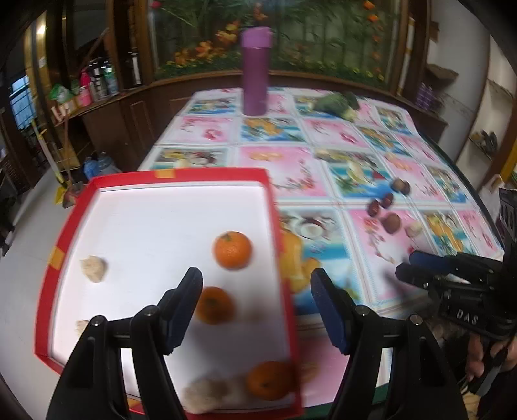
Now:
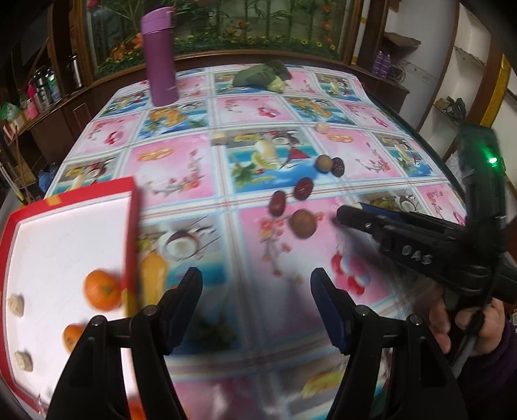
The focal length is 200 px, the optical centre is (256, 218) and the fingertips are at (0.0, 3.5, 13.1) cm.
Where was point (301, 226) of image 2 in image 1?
[391, 225]
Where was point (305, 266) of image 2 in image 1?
[394, 252]
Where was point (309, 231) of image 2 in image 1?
[394, 229]
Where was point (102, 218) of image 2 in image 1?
[231, 198]
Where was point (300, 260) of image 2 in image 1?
[391, 248]
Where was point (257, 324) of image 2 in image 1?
[370, 289]
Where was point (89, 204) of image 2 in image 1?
[208, 184]
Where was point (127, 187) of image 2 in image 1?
[258, 177]
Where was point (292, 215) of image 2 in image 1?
[387, 217]
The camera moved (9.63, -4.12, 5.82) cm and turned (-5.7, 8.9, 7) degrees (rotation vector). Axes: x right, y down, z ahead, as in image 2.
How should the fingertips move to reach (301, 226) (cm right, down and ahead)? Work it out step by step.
Match in image 1: (391, 225)
Lens distortion: too large to triangulate
Estimated depth: about 17.4 cm
Right of the camera = (x - centre x) * depth / focal length = (301 - 256) * 17.4 / 200 = 3.9 cm
Down from the camera = (y - centre y) * depth / focal length = (226 - 218) * 17.4 / 200 = 0.7 cm
From the fingertips = (right, down, depth) - fingertips = (3.9, 0.7, 17.4) - (0.0, 3.5, 13.1) = (3.9, -2.8, 4.3) cm
Would closing now pinch that exact spot? no
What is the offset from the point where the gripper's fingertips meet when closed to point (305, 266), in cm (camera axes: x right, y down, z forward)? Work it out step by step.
Match in image 1: (394, 252)
Lens distortion: large, but it mostly cancels out here
Corrected for the turn = (394, 252) rotated by (5.7, -8.9, -7) degrees = (353, 216)
Shift in y = 216 - 266 = -50 px
Pixels from centre = 216 - 218 = -2 px
Depth = (focal length * move down - pixels from centre * move ahead) / shift = (200 * (-4.12) - (-2) * 5.82) / (-50) = (-824 - (-11.64)) / (-50) = -812.36 / (-50) = 16.2 cm
Right of the camera: about 4.1 cm
Down from the camera: about 4.1 cm
From the fingertips = (right, down, depth) - fingertips = (4.1, 4.1, 16.2) - (0.0, 3.5, 13.1) = (4.1, 0.6, 3.1) cm
Would closing now pinch that exact spot? no
